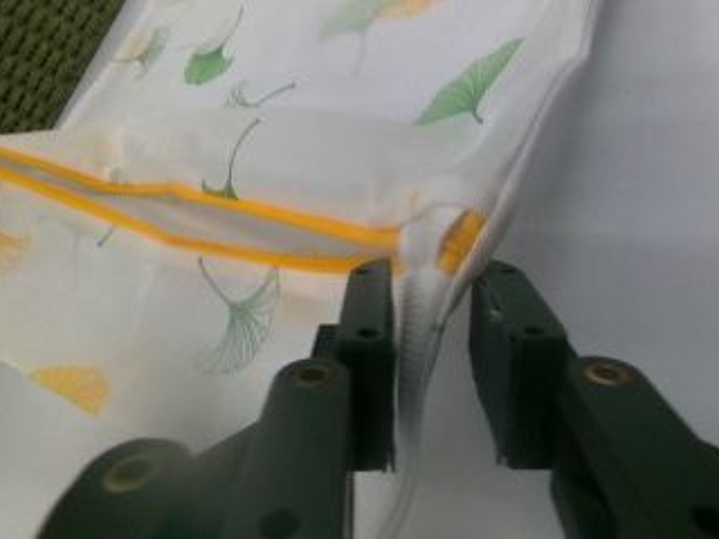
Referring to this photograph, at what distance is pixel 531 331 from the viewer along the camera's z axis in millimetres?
74

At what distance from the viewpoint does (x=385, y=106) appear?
216 millimetres

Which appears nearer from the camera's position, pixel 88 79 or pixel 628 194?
pixel 628 194

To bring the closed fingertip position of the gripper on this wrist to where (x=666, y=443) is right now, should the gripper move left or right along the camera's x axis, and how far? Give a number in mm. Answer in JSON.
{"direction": "right", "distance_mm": 19}

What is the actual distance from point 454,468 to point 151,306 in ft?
0.51

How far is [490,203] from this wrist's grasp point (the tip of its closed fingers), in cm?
2.9

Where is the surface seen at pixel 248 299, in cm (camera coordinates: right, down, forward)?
(-4.4, 1.2, 19.8)

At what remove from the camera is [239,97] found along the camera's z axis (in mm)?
289

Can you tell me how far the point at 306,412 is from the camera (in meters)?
0.06

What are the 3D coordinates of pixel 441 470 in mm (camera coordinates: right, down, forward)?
(23, 55, 132)

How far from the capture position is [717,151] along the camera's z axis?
0.13 meters

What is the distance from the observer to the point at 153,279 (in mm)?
229

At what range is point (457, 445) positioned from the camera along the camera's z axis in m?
0.14

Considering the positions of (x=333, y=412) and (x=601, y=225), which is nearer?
(x=333, y=412)

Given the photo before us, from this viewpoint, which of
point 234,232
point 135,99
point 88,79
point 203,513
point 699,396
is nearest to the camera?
point 203,513

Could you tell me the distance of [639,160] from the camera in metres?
0.14

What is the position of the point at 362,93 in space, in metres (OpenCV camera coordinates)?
(0.002, -0.083, 0.229)

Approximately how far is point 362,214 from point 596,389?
122mm

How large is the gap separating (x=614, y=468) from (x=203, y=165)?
201 millimetres

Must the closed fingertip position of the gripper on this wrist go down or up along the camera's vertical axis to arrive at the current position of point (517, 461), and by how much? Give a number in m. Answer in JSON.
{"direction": "down", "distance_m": 0.024}

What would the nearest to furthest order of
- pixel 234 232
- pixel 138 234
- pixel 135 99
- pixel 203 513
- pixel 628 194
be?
pixel 203 513 → pixel 628 194 → pixel 234 232 → pixel 138 234 → pixel 135 99

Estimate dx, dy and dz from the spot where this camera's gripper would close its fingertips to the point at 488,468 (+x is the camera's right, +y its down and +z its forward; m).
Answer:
(0.019, 0.047, 0.018)

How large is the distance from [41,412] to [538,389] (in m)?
0.28

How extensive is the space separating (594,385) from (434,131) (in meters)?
0.14

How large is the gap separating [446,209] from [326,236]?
0.07m

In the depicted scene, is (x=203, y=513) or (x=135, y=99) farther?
(x=135, y=99)

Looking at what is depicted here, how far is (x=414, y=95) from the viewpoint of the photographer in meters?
0.21
